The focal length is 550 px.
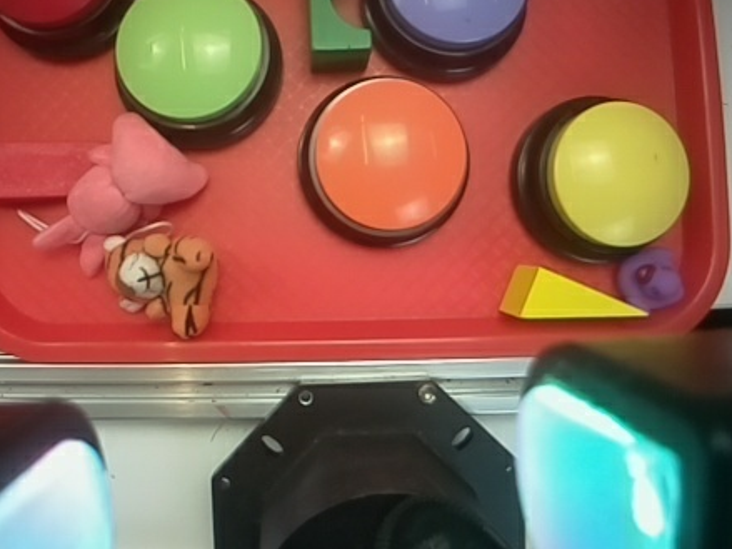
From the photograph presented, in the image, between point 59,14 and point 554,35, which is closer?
point 59,14

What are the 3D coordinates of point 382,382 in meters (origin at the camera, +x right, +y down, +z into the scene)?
(0.008, 0.053, 0.276)

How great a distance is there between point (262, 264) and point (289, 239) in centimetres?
1.9

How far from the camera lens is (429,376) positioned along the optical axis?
0.933 ft

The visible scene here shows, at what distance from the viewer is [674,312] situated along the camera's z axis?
0.948 feet

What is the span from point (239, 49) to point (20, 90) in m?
0.125

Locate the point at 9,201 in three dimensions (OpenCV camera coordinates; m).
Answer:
(-0.175, -0.035, 0.251)

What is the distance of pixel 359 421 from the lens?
273 millimetres

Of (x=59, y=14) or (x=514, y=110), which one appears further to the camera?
(x=514, y=110)

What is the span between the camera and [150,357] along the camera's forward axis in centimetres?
26.5

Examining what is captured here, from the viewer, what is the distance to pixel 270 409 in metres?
0.277

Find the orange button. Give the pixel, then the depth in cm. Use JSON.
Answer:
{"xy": [389, 156], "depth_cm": 25.2}

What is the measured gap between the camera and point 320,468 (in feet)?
0.786

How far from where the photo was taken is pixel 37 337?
0.843 ft

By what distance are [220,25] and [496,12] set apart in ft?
0.415

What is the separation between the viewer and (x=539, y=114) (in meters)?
0.291

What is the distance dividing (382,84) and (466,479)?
192 millimetres

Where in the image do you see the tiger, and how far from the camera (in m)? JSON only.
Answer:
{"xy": [167, 274], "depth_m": 0.250}
